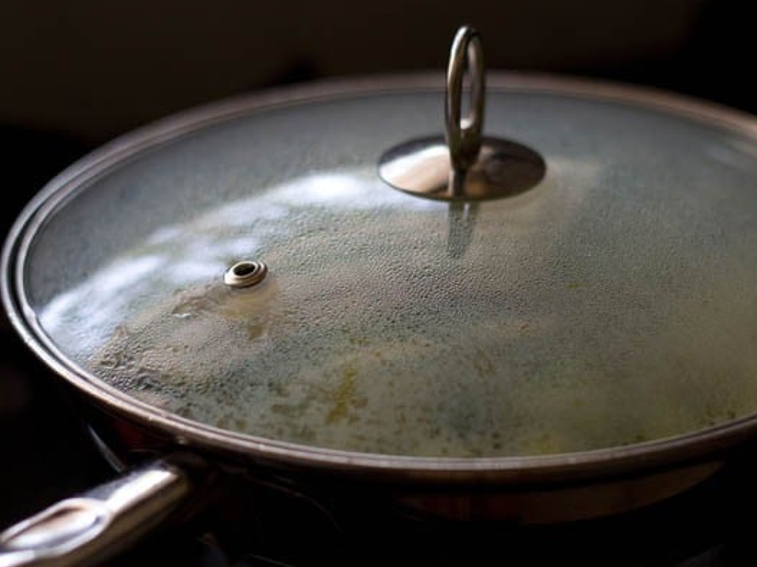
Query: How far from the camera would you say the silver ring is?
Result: 422 mm
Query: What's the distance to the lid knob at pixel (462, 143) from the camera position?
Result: 437 mm
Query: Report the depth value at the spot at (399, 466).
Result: 332 mm
